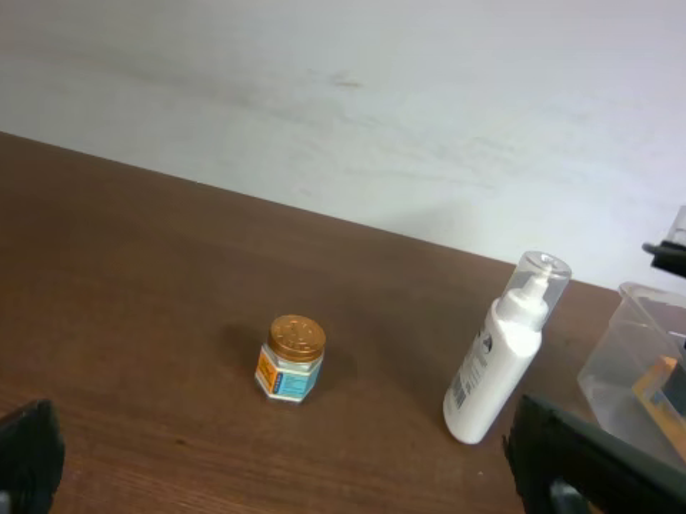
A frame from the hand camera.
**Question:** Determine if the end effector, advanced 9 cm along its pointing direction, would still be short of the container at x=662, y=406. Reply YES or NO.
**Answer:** YES.

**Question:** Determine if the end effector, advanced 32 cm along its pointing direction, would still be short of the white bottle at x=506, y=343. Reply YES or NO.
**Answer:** NO.

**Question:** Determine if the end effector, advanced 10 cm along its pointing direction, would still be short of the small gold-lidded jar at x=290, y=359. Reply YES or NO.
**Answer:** YES.

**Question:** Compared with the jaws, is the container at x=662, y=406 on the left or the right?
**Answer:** Easy: right.

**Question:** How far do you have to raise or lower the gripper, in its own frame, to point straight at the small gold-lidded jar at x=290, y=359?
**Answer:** The gripper should go 12.0 cm down.

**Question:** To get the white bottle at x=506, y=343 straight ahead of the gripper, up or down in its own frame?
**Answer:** You'd move down.

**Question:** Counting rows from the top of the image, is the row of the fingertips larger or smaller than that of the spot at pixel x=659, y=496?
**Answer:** The row number is smaller for the fingertips.

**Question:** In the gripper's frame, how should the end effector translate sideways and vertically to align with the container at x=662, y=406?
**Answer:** It's 24.6 cm right and 14.9 cm down in the gripper's frame.

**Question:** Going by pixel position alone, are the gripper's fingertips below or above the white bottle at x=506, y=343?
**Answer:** The gripper's fingertips appear below the white bottle at x=506, y=343 in the 2D image.

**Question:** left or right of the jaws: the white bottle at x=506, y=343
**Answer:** That's right.

